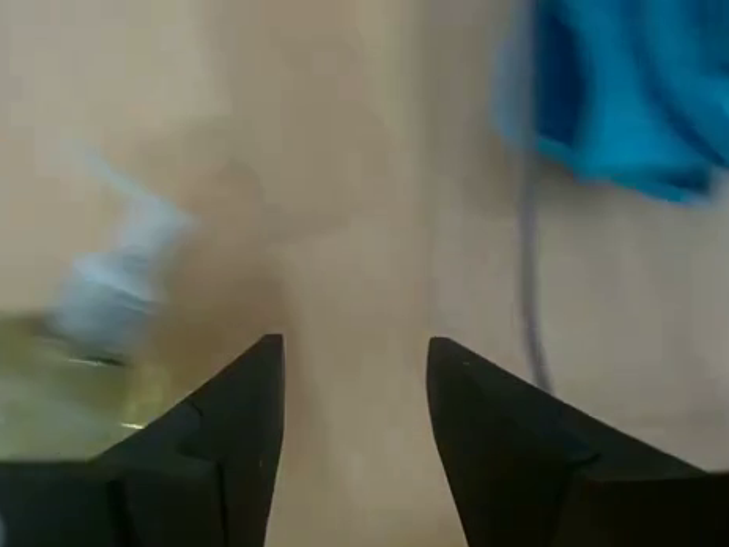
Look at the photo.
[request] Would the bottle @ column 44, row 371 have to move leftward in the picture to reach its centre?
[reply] no
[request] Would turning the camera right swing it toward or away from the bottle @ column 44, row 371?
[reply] away from
